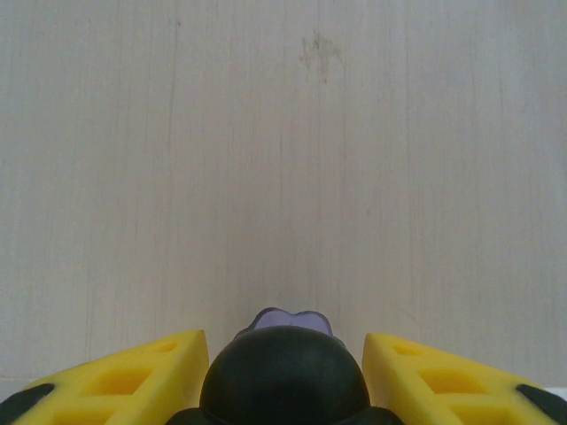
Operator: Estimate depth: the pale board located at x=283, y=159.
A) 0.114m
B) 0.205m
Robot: A)
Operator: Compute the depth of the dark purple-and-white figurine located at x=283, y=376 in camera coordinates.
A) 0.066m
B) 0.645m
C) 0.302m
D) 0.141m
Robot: A)
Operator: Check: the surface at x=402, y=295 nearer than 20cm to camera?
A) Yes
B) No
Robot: A)
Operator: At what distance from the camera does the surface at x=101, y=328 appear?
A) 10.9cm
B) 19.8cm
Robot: A)
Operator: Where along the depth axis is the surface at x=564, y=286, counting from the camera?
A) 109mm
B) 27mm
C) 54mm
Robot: A)
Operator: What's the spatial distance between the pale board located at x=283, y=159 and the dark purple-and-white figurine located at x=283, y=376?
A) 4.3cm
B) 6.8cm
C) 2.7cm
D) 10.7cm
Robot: B)
